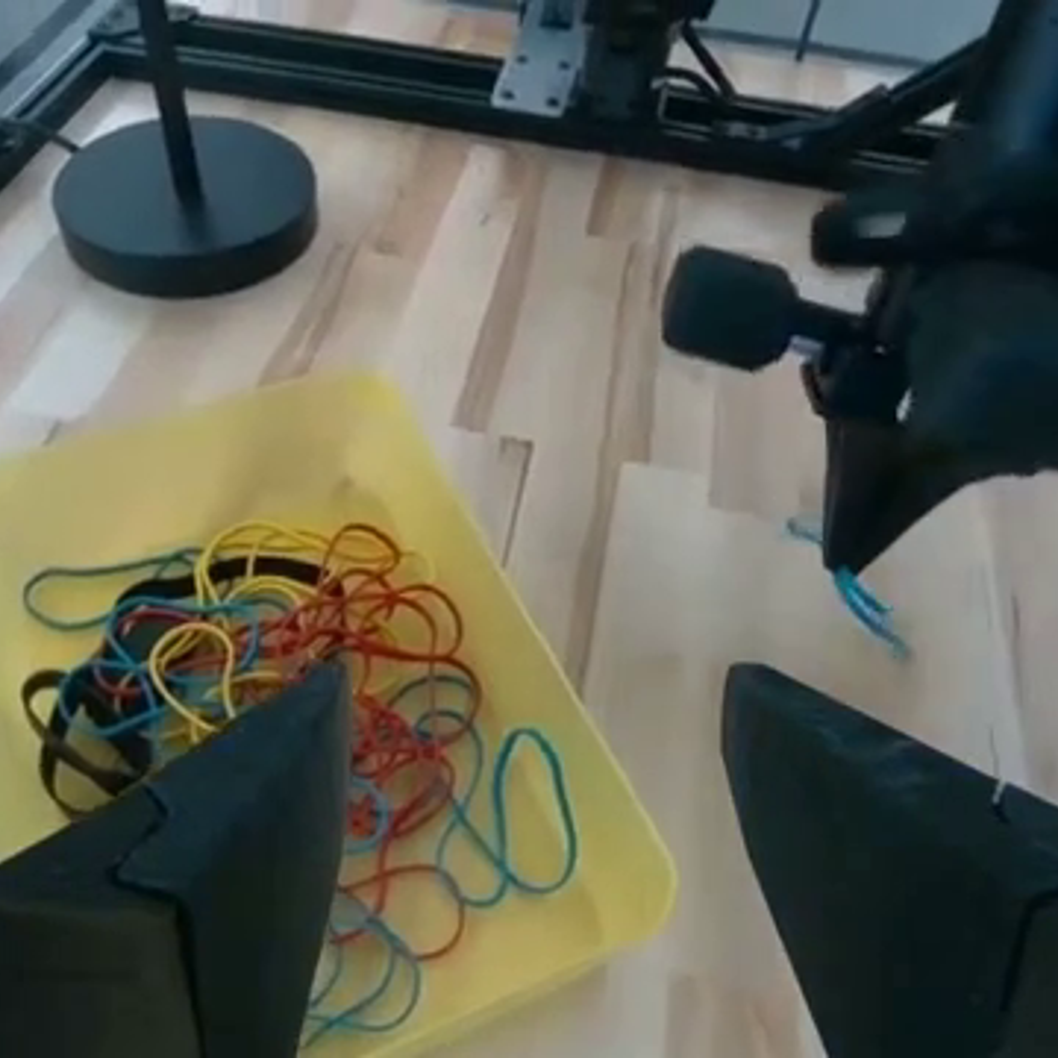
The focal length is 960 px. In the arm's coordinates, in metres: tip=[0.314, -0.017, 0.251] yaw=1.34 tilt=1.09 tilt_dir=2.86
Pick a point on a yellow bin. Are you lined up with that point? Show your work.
Yellow bin: at (307, 454)
Where the gripper would land if it went straight down: below the image
Offset right in the image ≈ -0.061 m
Offset up in the image ≈ 0.271 m
Image right, in the arm's axes = (cos(yaw), sin(yaw)) = (cos(1.34), sin(1.34)) = (0.229, 0.973)
Image up, in the arm's axes = (-sin(yaw), cos(yaw)) = (-0.973, 0.229)
Move = offset right × image right + offset up × image up = -0.061 × (0.229, 0.973) + 0.271 × (-0.973, 0.229) = (-0.278, 0.003) m
Goal = tip + move = (0.314, -0.017) + (-0.278, 0.003) = (0.036, -0.014) m
Distance to move = √((-0.278)² + 0.003²) = 0.278 m
Lined up (within 0.02 m)? 0.278 ≥ 0.02, so no
